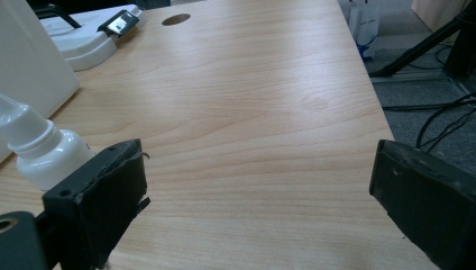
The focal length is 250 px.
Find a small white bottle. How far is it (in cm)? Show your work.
Pixel: (52, 150)
Edges: (19, 171), (49, 121)
Size in the image = sqrt((49 - 19)^2 + (171 - 121)^2) = 58 px
Real size: about 2.8 cm
Distance = focal length * real size / size in the image = 250 * 2.8 / 58 = 12.1 cm
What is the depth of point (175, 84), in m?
0.246
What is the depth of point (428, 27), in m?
1.548
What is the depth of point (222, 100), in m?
0.210
